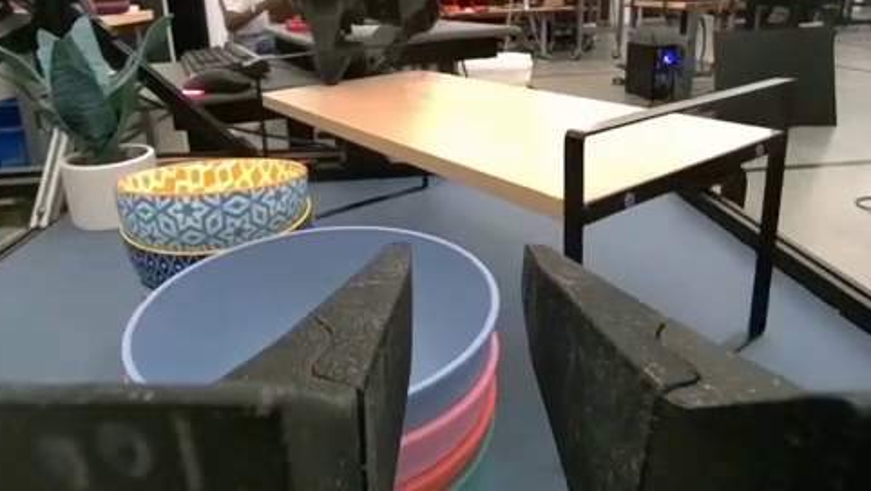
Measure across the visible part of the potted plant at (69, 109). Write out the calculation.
Physical size ≈ 20.7 cm
Opposite edges: (68, 35), (72, 220)
Size in the image = √((72 − 68)² + (220 − 35)²) = 185 px
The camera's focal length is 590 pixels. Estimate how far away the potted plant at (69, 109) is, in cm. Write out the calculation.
Depth = focal length × physical size / size in the image = 590 × 20.7 / 185 = 66.0 cm
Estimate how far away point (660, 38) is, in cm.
510.9
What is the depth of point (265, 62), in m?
1.254
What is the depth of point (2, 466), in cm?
3.6
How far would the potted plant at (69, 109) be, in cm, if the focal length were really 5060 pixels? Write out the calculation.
Depth = focal length × physical size / size in the image = 5060 × 20.7 / 185 = 566.2 cm
